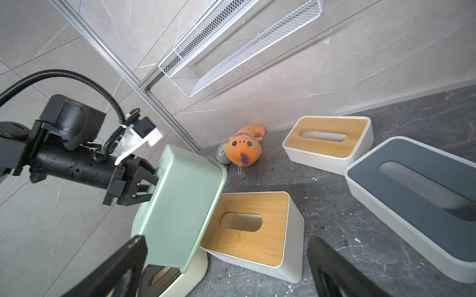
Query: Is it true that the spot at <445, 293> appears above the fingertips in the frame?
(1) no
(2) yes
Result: 1
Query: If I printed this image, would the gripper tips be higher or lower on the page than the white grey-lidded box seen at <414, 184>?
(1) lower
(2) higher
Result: 1
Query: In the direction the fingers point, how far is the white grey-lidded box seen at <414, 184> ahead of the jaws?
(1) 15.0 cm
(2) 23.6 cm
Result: 1
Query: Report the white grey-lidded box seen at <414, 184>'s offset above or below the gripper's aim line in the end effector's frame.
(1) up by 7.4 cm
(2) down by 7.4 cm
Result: 2
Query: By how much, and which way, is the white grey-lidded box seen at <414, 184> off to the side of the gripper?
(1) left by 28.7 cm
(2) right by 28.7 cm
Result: 2
